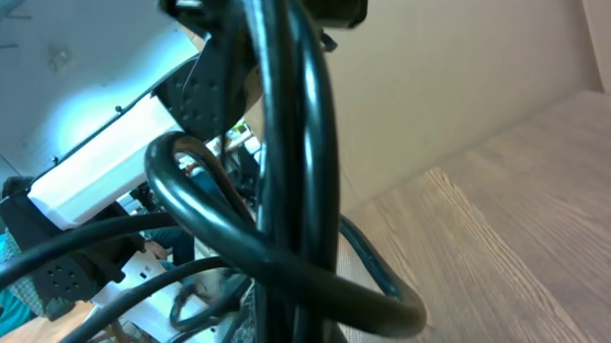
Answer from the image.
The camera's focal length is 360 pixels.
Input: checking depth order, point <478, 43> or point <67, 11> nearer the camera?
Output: point <478, 43>
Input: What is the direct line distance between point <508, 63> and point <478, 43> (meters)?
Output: 0.09
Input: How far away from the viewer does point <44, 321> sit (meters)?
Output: 1.74
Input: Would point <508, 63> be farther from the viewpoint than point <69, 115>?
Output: No.
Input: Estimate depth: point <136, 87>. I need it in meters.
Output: 3.57
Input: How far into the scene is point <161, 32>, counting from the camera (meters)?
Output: 3.42
